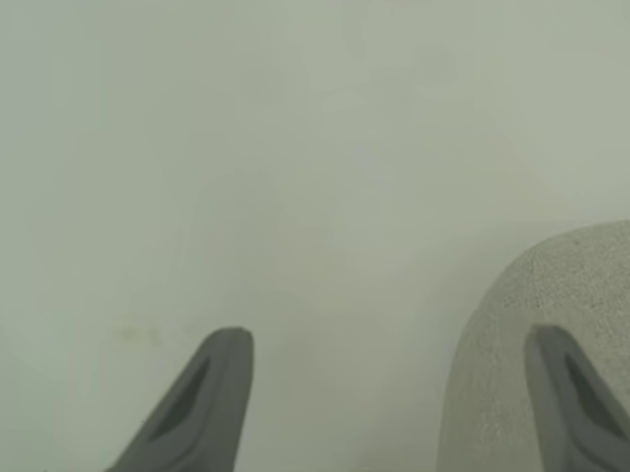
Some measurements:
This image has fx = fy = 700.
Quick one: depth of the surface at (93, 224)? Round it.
Approximately 50 cm.
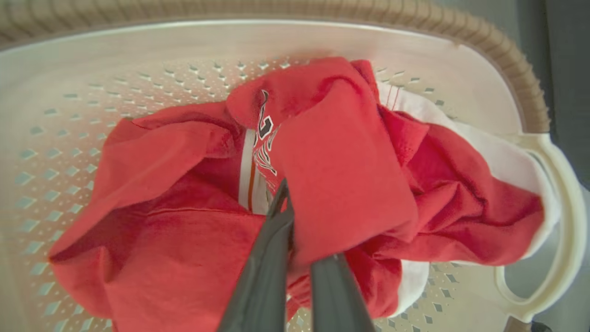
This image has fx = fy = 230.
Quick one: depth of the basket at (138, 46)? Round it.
Approximately 11 cm.
